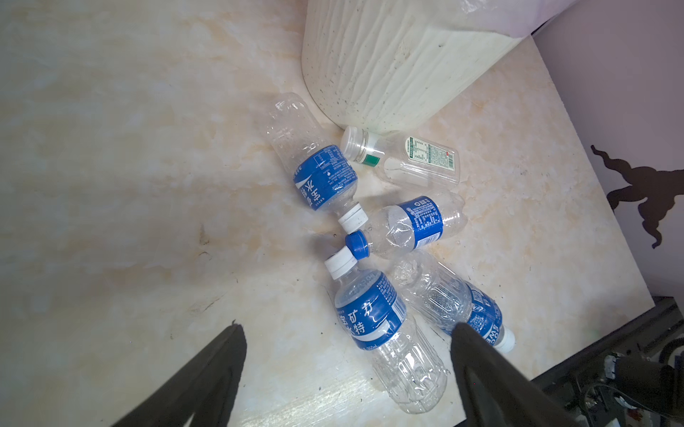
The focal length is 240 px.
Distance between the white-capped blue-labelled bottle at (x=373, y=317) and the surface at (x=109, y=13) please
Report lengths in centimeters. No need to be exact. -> 43cm
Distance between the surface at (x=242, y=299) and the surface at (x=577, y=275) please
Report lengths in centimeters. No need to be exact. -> 56cm
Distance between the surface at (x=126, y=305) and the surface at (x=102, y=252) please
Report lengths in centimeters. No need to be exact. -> 5cm
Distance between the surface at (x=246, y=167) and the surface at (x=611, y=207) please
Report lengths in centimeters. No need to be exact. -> 77cm
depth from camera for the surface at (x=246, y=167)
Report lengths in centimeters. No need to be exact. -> 28cm
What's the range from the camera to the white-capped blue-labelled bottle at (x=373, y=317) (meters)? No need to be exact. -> 0.23m
